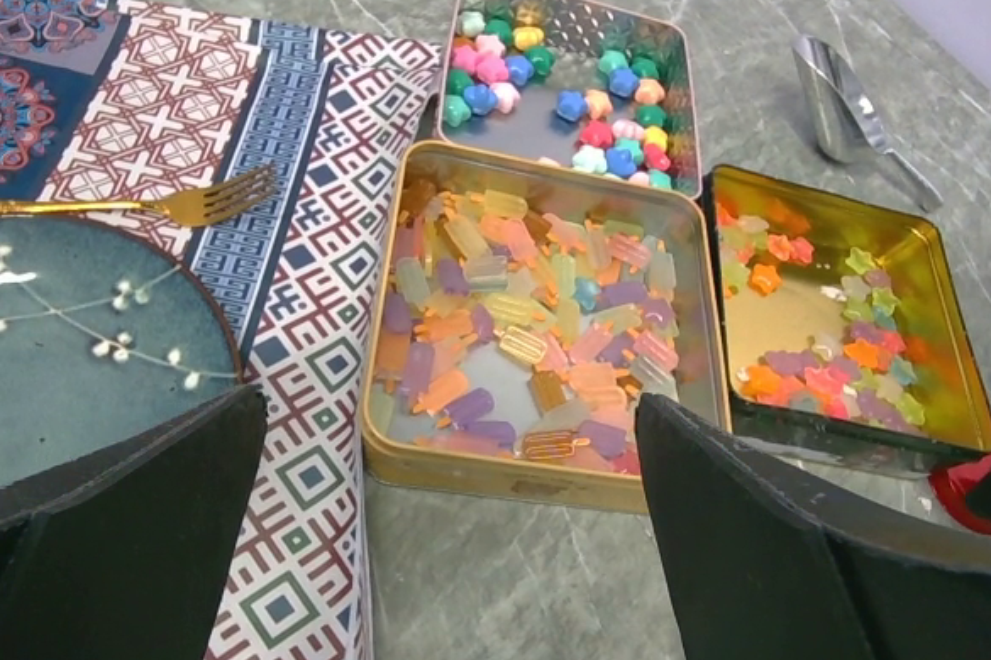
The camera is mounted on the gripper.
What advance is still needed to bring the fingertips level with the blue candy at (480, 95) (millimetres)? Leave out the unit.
325
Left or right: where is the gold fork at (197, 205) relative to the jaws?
left
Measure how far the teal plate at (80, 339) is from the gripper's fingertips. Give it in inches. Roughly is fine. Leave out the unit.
10
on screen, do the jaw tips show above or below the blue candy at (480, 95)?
below
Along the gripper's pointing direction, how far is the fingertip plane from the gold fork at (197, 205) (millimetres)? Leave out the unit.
212
